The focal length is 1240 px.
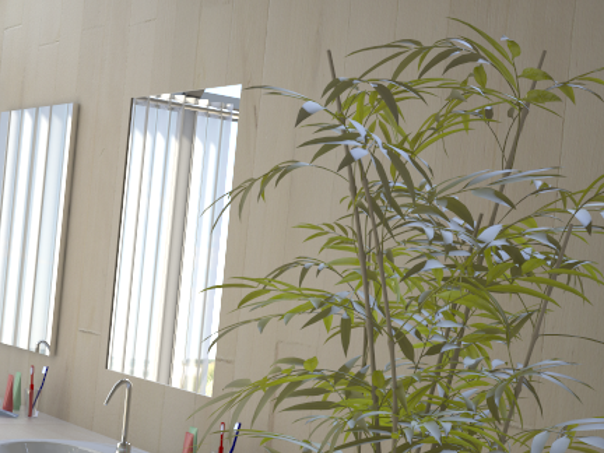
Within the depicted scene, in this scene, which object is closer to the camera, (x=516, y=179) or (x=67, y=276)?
(x=516, y=179)

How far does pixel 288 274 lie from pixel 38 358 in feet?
5.04

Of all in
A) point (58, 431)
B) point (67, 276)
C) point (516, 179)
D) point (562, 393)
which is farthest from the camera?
point (67, 276)

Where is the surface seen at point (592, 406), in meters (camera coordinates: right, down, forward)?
(0.54, 0.33, 2.29)

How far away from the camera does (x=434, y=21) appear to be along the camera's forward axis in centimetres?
277

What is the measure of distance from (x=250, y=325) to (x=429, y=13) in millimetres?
967

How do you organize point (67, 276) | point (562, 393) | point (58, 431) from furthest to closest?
1. point (67, 276)
2. point (58, 431)
3. point (562, 393)

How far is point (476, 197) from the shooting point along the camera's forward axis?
260cm

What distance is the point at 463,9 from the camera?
270cm

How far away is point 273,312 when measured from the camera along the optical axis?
125 inches

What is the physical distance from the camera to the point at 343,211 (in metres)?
2.97

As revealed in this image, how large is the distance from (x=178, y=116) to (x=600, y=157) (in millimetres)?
1651

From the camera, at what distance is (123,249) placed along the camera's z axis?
12.8ft

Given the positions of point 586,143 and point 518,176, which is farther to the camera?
point 586,143

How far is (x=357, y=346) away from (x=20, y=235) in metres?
2.01

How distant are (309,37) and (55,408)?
1.73 meters

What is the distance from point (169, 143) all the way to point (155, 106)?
6.3 inches

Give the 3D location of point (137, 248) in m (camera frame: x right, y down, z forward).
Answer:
(-0.51, 0.07, 3.82)

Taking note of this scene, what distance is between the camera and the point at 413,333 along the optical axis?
1.81 metres

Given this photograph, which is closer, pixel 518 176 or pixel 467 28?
pixel 518 176

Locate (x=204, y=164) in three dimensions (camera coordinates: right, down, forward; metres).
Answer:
(-0.28, -0.18, 3.54)

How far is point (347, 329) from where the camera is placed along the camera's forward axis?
190cm

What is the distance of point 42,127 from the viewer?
4433mm
